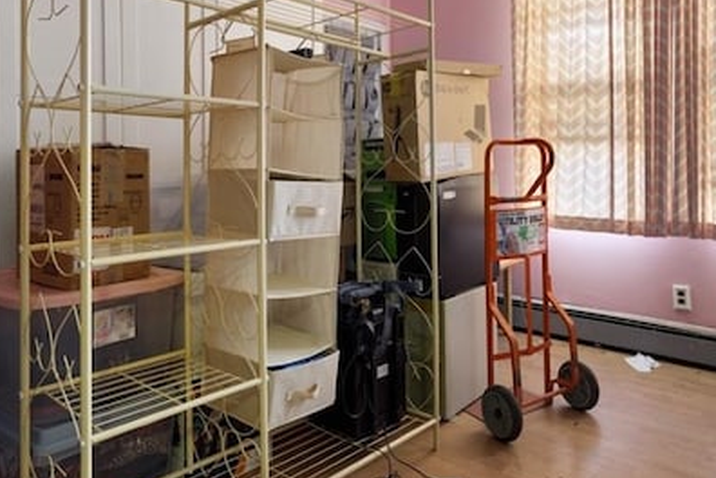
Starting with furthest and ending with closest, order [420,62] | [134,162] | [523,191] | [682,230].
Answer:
[523,191], [682,230], [420,62], [134,162]

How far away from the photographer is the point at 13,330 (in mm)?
1784

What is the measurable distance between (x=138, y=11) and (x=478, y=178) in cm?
159

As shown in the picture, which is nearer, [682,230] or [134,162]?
[134,162]

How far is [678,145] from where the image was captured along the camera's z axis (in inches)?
106

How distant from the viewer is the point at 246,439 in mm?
2046

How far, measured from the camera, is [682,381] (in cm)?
264

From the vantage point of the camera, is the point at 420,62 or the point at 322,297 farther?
the point at 420,62

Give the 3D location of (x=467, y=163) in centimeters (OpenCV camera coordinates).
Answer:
(49, -34, 246)

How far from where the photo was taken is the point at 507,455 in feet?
6.80

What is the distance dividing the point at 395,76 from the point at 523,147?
134 cm

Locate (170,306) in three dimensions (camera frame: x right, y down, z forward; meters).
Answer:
(-0.63, 0.22, 1.99)

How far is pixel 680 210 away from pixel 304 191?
210 cm

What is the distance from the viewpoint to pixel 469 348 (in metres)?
2.47

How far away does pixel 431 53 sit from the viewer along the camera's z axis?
1963 mm

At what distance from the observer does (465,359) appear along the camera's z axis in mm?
2451

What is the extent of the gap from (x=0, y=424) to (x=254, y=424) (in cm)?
71

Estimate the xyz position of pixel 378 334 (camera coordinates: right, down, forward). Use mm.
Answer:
(82, 342, 2092)

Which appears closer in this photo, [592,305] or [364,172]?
[364,172]

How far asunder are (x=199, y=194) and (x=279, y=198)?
37.1 inches

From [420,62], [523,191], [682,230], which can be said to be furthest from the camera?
[523,191]

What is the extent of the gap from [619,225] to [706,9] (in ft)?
3.80

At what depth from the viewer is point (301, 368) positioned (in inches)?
66.0
